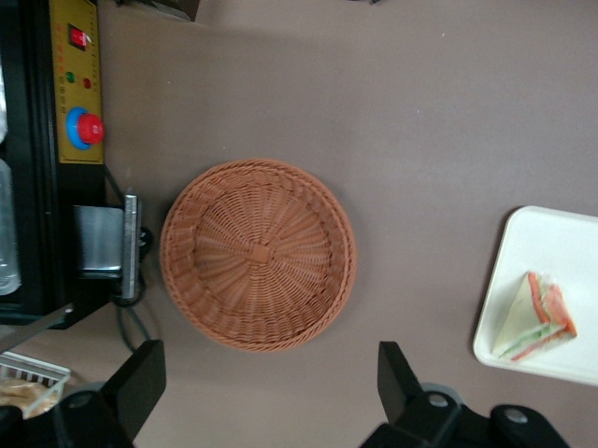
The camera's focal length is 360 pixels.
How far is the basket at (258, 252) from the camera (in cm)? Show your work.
True size ≈ 29.0 cm
Edges: (161, 255), (356, 255)
Size in pixels = 356 − 161 = 195 px
Distance = focal length × true size / size in pixels = 360 × 29.0 / 195 = 53.5 cm
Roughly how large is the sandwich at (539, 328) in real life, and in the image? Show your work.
True size ≈ 11.4 cm
Edges: (528, 355), (558, 287)
Size in pixels = √((558 − 528)² + (355 − 287)²) = 74 px
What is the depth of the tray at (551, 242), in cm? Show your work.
True size ≈ 27.1 cm
Edges: (533, 374), (563, 212)
Size in pixels = √((563 − 533)² + (374 − 212)²) = 165 px
Distance = focal length × true size / size in pixels = 360 × 27.1 / 165 = 59.1 cm
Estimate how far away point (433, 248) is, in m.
0.575
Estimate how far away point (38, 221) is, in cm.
46.3
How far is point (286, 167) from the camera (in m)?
0.509
